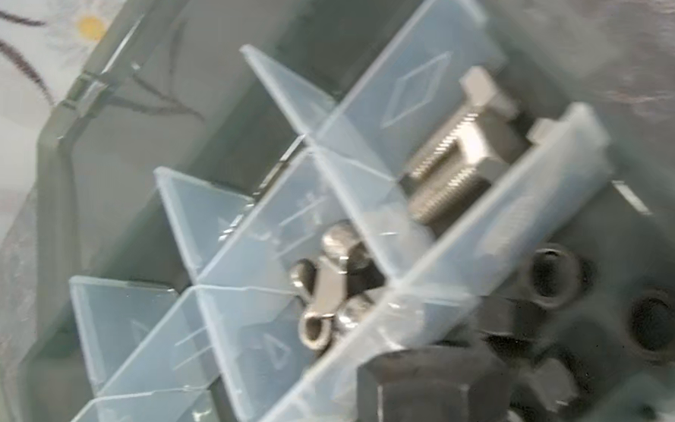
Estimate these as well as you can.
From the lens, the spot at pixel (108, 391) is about 24.1 centimetres away.
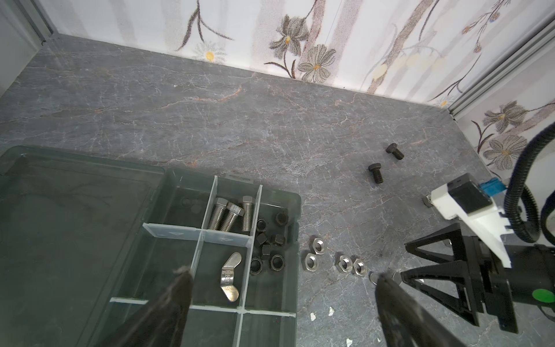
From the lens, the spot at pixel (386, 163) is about 47.1 centimetres away.
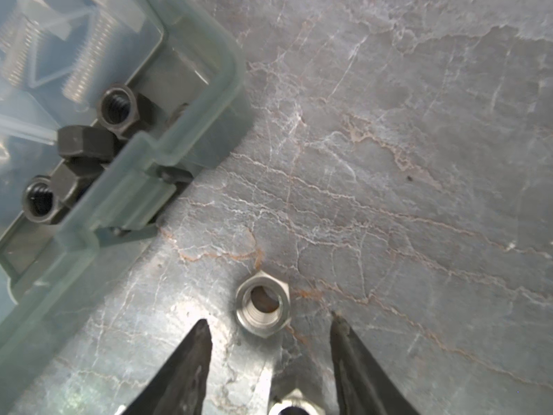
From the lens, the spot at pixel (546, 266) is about 10.1 centimetres away.
